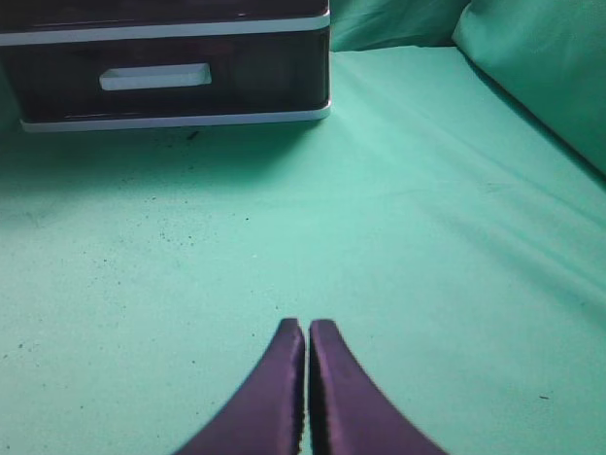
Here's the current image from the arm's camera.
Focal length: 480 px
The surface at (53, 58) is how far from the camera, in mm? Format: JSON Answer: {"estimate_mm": 455}
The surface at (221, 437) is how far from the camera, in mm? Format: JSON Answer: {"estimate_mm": 69}
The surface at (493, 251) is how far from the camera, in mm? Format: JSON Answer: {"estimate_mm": 322}
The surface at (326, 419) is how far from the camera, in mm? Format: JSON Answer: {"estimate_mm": 78}
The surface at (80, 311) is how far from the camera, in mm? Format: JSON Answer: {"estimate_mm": 310}
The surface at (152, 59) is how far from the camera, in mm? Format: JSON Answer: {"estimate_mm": 451}
